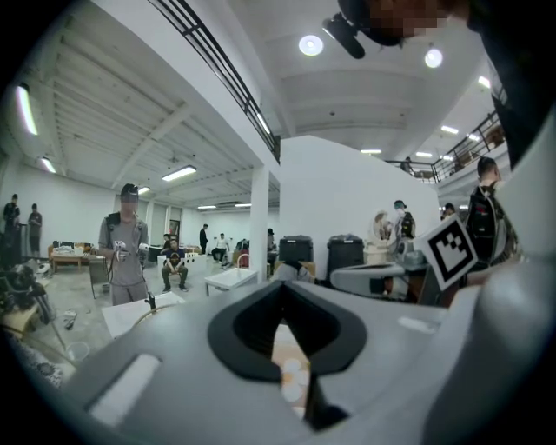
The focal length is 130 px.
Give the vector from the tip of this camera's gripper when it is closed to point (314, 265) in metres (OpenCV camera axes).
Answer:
(0.525, 0.679, 1.739)

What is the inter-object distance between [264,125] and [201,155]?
66.63 inches

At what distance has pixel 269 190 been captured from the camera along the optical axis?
4383mm

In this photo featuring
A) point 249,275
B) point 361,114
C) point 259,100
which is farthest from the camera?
point 361,114

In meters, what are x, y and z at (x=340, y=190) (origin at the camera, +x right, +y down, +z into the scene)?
(1.410, -0.586, 2.753)

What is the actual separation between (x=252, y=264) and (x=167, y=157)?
9.204 feet

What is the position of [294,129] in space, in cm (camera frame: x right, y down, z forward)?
(80.4, -424.4, 567.3)

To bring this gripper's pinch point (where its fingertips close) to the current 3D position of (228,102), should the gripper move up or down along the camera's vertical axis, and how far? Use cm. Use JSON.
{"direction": "up", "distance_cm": 143.7}

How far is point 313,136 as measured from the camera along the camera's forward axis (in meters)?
3.147

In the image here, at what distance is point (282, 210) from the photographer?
3088mm

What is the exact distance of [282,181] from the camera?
126.59 inches

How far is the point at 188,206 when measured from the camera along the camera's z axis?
5019 millimetres

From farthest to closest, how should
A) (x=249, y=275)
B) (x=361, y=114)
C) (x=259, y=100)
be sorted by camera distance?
(x=361, y=114), (x=259, y=100), (x=249, y=275)

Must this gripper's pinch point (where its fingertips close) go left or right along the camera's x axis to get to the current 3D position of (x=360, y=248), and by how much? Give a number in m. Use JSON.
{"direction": "right", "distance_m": 1.276}

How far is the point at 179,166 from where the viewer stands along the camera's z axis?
256.0cm

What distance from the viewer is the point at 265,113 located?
4.705 m

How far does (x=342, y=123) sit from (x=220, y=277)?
24.305 ft

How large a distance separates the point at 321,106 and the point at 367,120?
2.318 metres

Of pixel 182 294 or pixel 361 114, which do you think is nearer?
pixel 182 294

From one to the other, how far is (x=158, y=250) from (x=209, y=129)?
5376 millimetres

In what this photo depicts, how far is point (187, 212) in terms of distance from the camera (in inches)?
201.70

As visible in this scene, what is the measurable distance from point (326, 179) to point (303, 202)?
75.6cm

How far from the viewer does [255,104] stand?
2232 millimetres

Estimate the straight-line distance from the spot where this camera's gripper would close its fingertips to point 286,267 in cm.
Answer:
153.4

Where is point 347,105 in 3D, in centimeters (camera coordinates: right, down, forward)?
(287.4, -460.7, 404.7)

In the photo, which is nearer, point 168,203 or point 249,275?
point 249,275

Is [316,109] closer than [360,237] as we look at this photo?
No
